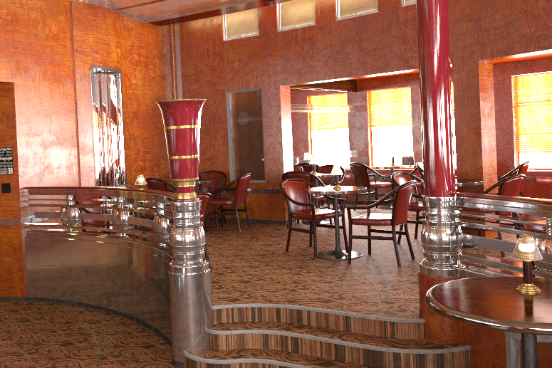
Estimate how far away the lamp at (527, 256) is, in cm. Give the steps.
Edges: (527, 235), (527, 295)
Real size ≈ 27.5 cm
Size in the image = 295 - 235 = 60 px
Focal length ≈ 630 px
Distance = focal length × real size / size in the image = 630 × 27.5 / 60 = 288.8 cm
